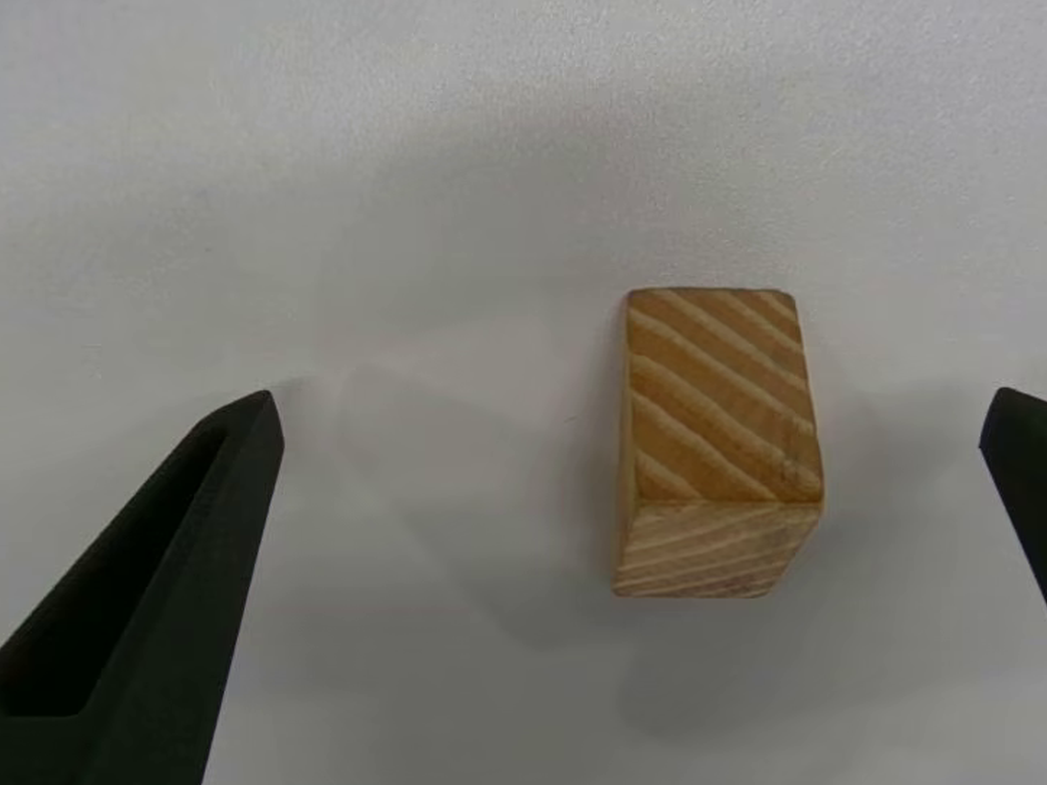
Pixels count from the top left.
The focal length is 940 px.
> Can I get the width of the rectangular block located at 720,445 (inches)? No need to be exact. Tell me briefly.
1 inch
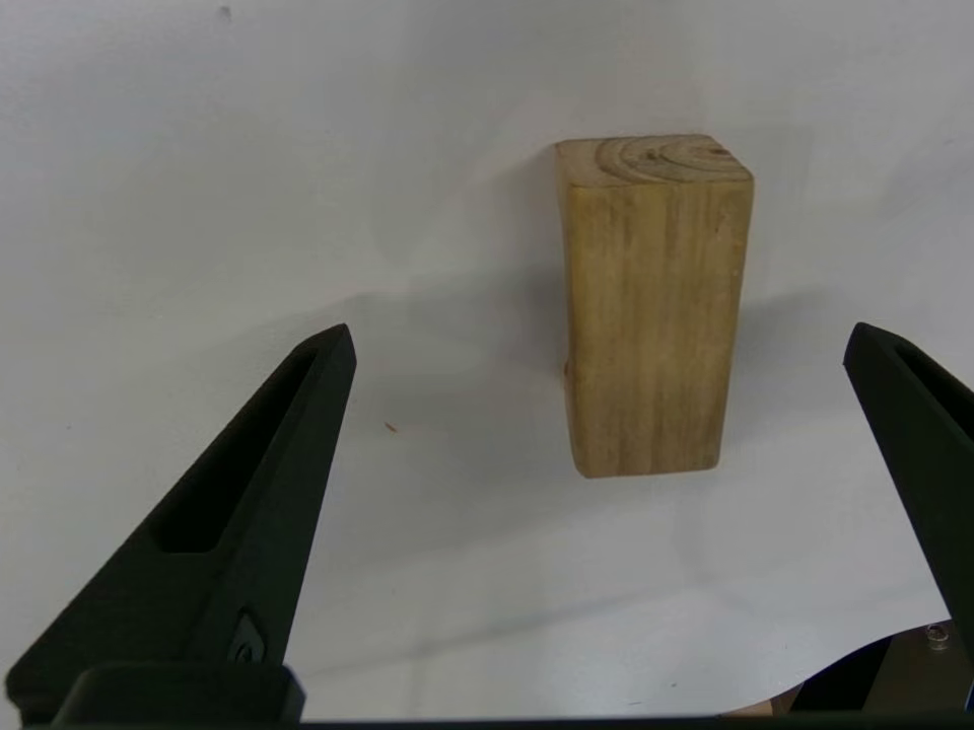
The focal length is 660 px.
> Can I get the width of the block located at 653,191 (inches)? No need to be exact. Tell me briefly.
1 inch
